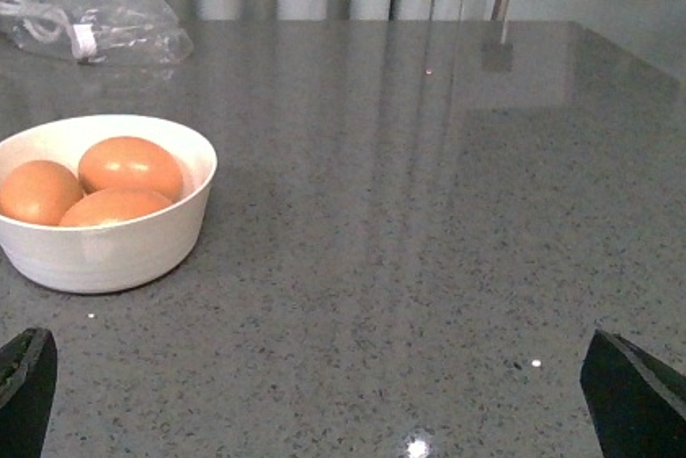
### side-to-side offset of the bowl located at (93, 233) from fingertips
About 77 mm left, I think.

### Does the TCP fall short of the bowl located at (93, 233) after 330 mm along its heading?
no

